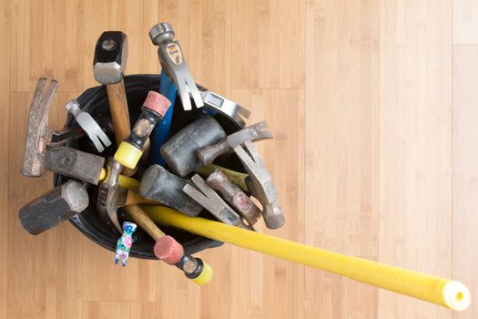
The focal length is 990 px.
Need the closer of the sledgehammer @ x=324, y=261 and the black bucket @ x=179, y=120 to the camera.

the sledgehammer

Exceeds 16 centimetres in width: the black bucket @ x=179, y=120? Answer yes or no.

yes

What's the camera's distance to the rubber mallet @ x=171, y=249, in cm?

155.8 centimetres

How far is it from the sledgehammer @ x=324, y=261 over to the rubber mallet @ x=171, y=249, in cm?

29.7 centimetres

